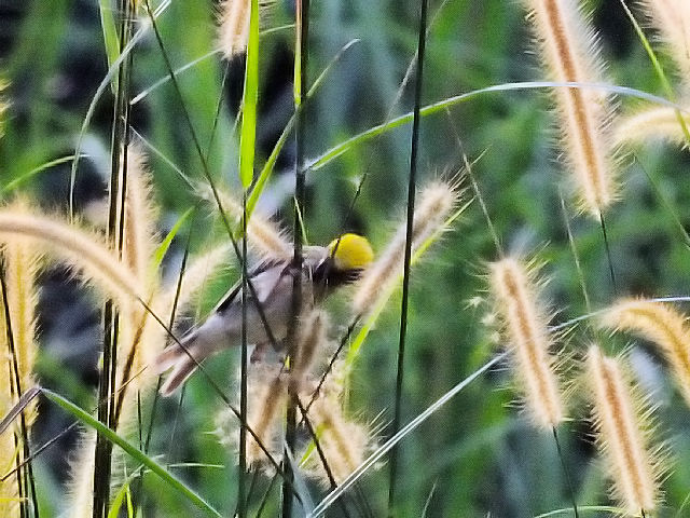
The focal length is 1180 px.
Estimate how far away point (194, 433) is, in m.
0.867
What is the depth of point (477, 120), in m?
0.910
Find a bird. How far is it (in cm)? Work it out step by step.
Position in the image: (271, 304)
Edges: (159, 373), (368, 242)
Size in the image = sqrt((368 - 159)^2 + (373 - 242)^2) = 247 px
Real size: about 14.2 cm
Distance = focal length * real size / size in the image = 1180 * 14.2 / 247 = 67.8 cm
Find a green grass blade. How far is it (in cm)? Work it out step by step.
Position in the image: (469, 97)
Edges: (307, 165), (682, 107)
Size in the image = sqrt((682 - 307)^2 + (165 - 107)^2) = 379 px
Real size: about 19.1 cm
Distance = focal length * real size / size in the image = 1180 * 19.1 / 379 = 59.5 cm
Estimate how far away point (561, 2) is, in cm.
58.7
